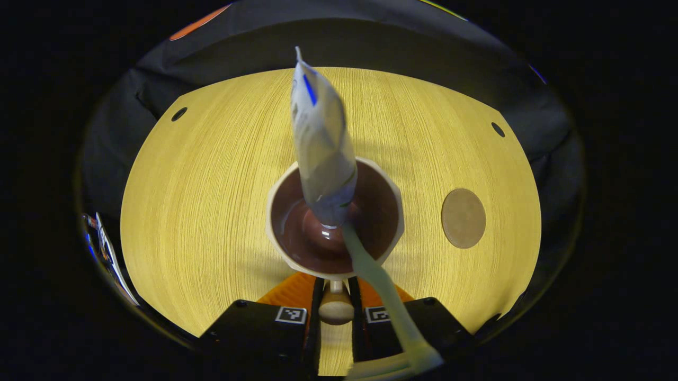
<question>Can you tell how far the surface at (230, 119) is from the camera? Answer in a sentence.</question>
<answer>The surface at (230, 119) lies at roughly 0.281 meters from the camera.</answer>
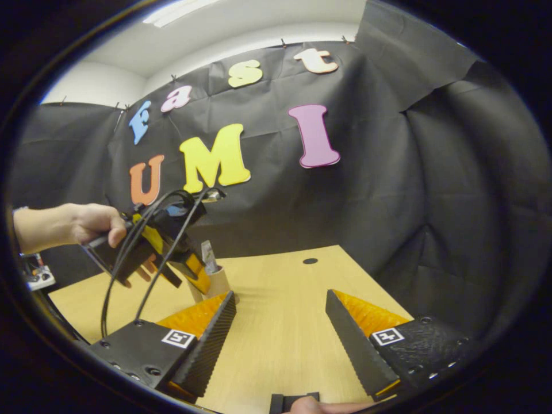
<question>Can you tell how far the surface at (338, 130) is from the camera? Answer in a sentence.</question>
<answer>The surface at (338, 130) lies at roughly 0.646 meters from the camera.</answer>
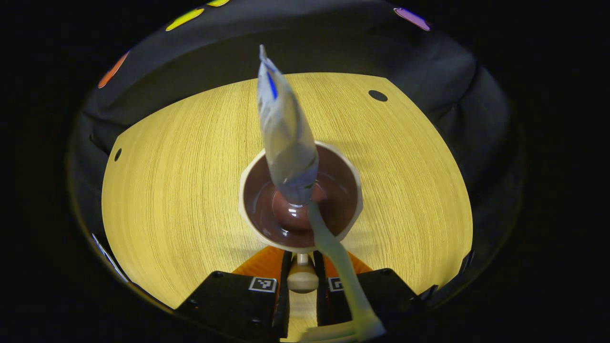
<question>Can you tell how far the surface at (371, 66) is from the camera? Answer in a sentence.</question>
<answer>The surface at (371, 66) lies at roughly 0.324 meters from the camera.</answer>
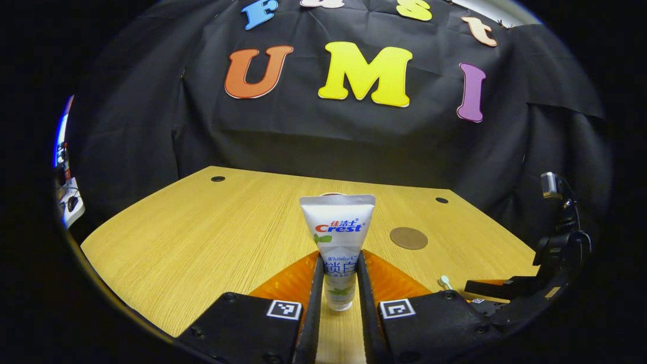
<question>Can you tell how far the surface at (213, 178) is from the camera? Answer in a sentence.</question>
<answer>The surface at (213, 178) lies at roughly 0.575 meters from the camera.</answer>
